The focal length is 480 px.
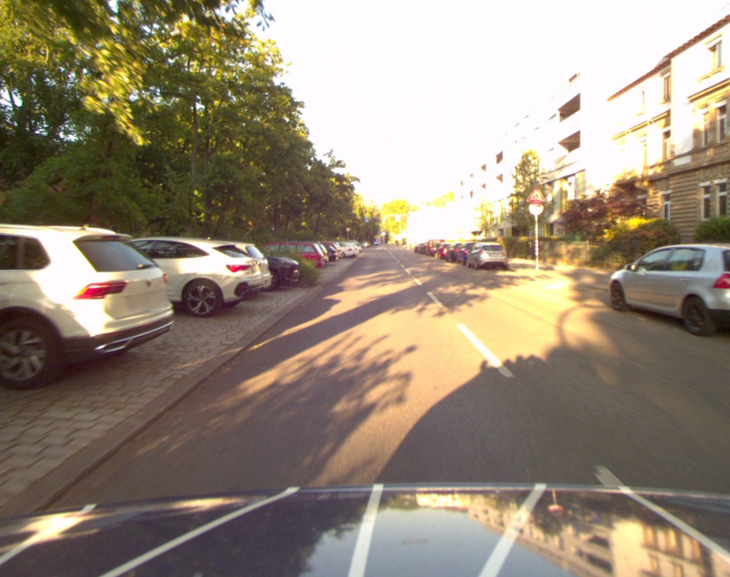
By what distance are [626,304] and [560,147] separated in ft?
115

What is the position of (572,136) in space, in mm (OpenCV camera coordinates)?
(17101, -12475, 37758)

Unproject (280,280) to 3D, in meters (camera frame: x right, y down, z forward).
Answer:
(-2.47, -0.29, 14.50)

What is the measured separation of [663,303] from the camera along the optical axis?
8352mm

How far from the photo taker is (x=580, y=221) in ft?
87.3

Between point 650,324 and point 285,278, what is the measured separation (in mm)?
9617

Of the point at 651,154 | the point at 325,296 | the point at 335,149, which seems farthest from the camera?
the point at 335,149

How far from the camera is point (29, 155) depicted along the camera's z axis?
2270cm

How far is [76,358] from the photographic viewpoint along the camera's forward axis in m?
4.84

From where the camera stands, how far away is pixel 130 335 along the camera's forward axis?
17.3 ft

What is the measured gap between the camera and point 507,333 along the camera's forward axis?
8263 millimetres

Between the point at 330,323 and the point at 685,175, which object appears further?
the point at 685,175

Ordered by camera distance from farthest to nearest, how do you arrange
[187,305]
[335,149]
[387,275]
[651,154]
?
[335,149], [651,154], [387,275], [187,305]

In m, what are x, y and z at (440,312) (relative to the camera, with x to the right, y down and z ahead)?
(1.70, 0.51, 10.63)

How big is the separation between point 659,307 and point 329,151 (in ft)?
143

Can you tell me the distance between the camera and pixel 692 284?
7.60 meters

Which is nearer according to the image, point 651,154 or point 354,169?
point 651,154

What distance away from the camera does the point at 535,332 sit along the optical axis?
8365 mm

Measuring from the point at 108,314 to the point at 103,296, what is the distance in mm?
196

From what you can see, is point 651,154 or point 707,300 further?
point 651,154

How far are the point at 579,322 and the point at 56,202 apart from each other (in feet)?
41.8

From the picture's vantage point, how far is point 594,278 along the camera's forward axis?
19431 mm

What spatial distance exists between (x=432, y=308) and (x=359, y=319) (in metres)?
2.06
